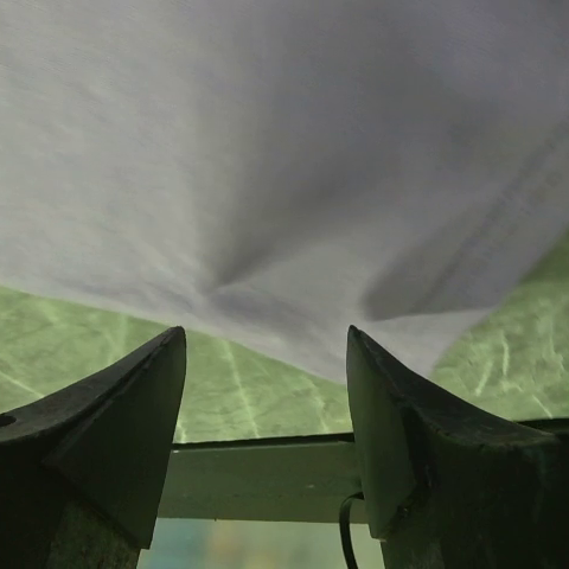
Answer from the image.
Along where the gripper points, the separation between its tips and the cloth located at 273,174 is 19 millimeters.
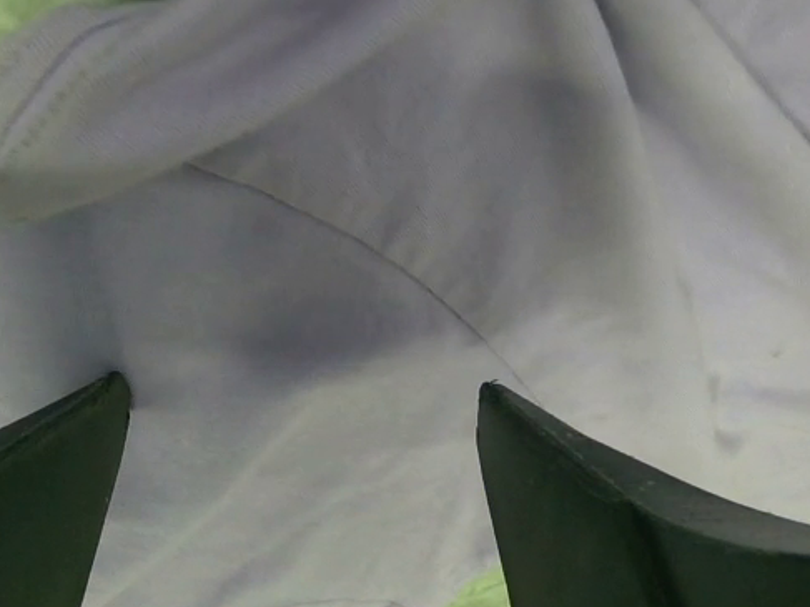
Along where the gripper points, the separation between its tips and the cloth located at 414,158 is 33 millimeters.
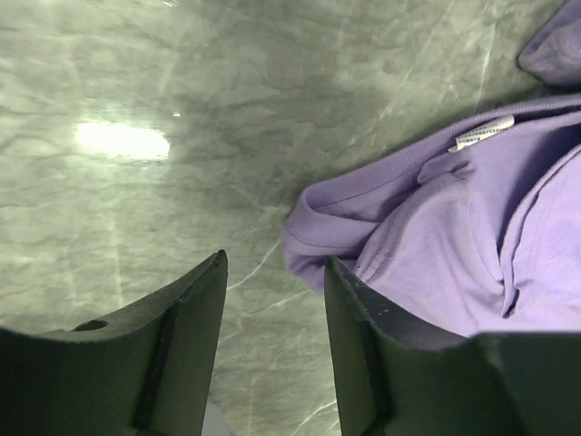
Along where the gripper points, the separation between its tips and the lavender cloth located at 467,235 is 30 millimeters.
